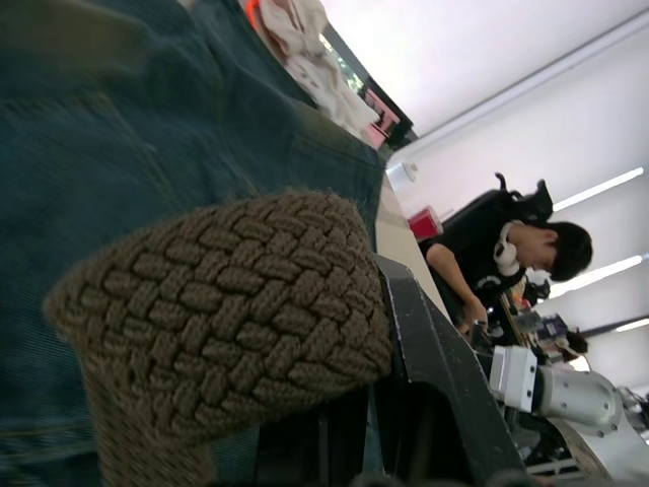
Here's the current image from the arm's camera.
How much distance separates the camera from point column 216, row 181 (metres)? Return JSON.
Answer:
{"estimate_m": 0.272}
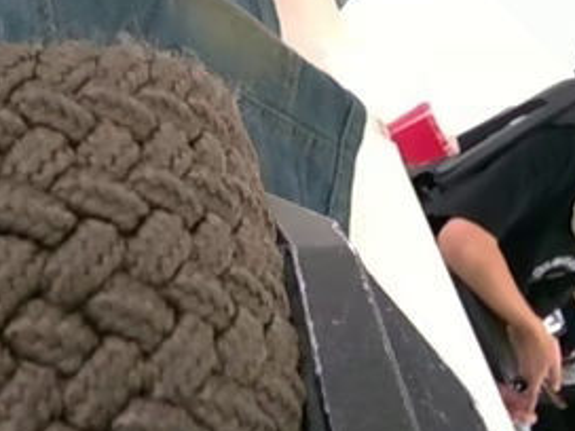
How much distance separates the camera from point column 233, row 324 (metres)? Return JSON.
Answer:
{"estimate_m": 0.060}
